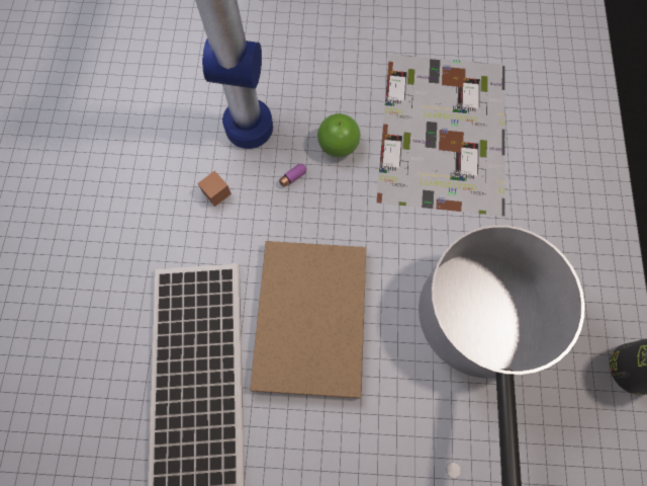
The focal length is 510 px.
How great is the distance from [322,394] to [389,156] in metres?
0.404

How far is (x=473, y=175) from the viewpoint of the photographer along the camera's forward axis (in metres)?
0.862

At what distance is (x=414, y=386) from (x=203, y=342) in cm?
31.6

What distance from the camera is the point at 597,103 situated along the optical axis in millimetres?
908

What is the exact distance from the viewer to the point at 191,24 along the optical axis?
95.9 cm

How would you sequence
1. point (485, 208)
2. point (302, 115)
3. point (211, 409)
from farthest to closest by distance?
point (302, 115) > point (485, 208) > point (211, 409)

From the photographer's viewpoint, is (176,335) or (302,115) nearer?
(176,335)

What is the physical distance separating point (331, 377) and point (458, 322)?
211 millimetres

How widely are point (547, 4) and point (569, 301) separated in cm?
60.2

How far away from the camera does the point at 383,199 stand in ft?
2.778

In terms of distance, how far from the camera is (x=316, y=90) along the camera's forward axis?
0.914 meters

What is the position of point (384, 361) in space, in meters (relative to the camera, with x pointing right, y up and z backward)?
(0.091, -0.176, -0.764)

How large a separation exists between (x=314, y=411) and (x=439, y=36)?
0.696 metres

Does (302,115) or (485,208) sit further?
(302,115)

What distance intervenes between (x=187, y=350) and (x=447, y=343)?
36.9 centimetres

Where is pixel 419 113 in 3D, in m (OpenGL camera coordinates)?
(0.167, 0.225, -0.899)

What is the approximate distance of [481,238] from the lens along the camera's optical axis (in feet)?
2.455

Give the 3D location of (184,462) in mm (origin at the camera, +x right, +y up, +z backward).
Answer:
(-190, -299, -703)

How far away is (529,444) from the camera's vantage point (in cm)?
72.8

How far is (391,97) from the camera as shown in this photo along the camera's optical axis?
0.910 metres

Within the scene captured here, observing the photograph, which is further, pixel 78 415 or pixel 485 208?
pixel 485 208

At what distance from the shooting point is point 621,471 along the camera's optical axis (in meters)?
0.717

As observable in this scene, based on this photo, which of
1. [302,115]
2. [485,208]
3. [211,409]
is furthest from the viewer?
[302,115]
